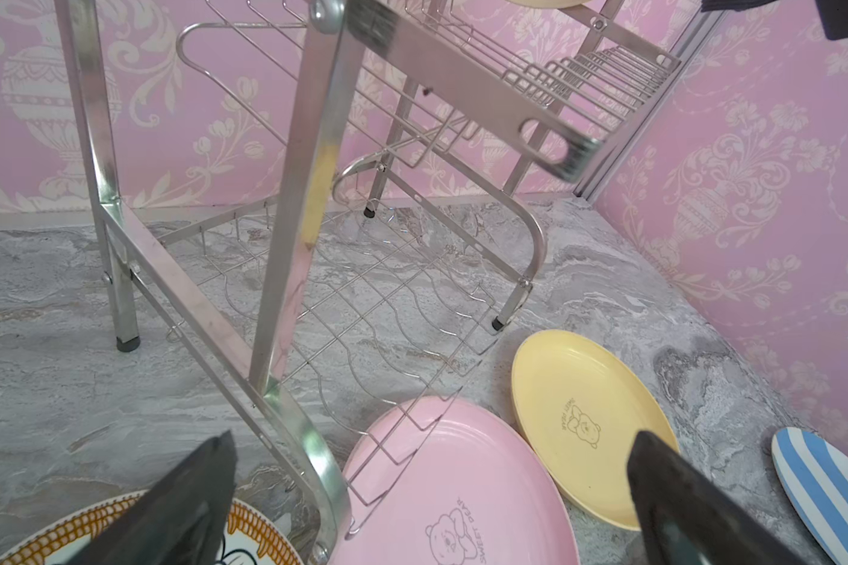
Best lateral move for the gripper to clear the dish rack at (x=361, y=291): right.
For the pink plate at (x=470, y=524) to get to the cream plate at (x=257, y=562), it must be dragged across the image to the left.
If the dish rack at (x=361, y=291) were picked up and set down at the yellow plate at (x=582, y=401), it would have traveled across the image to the right.
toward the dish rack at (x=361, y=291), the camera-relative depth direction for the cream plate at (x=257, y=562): farther
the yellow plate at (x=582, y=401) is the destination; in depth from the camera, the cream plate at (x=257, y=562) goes farther
